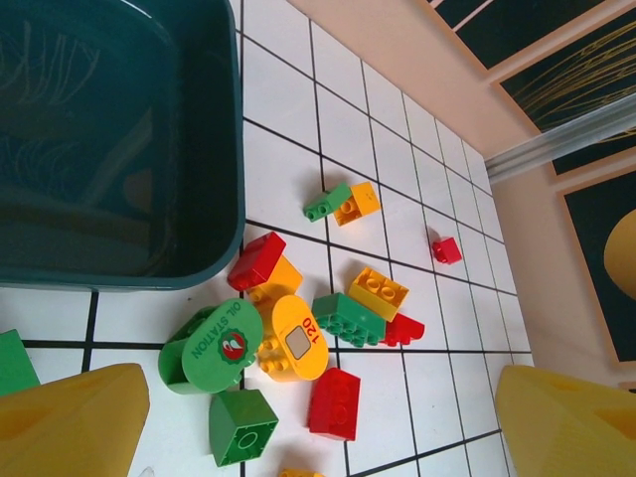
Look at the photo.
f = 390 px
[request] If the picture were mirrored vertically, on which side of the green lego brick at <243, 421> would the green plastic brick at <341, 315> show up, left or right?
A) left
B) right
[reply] B
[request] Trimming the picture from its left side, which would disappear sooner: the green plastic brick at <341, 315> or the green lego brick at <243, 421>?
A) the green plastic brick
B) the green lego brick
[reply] B
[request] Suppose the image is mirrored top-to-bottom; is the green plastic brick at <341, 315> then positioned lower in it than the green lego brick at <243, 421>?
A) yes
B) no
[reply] A
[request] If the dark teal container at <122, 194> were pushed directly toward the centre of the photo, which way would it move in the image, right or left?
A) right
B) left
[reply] A
